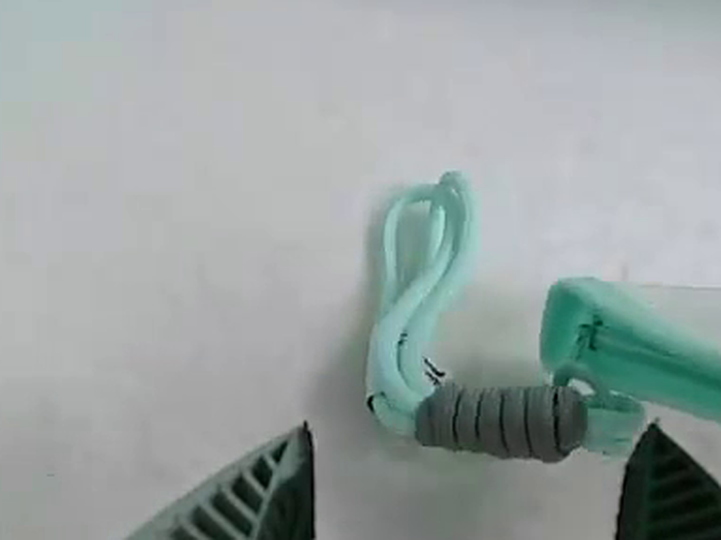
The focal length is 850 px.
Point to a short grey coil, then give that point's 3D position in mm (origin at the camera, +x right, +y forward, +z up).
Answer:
(498, 419), at (29, 178, -31)

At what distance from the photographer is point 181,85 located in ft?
0.793

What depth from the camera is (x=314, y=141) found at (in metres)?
0.242

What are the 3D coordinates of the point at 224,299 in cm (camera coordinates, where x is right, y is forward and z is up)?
(-3.5, 21.6, -0.7)

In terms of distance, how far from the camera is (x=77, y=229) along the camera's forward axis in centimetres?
21.7

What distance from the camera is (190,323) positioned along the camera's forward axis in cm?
21.1

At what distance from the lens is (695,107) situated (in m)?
0.271

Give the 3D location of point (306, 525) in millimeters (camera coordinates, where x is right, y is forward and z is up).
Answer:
(-8, 125, -38)

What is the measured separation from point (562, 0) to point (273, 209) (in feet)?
0.408

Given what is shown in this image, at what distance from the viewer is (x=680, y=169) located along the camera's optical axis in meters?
0.260

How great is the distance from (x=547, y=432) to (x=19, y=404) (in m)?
0.119

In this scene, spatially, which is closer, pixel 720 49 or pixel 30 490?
pixel 30 490

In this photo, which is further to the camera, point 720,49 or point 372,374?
point 720,49

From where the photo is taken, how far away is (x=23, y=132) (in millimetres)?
227

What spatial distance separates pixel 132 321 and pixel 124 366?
0.012 m

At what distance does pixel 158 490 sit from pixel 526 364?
9.7 cm

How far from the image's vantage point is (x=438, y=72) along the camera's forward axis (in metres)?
0.259
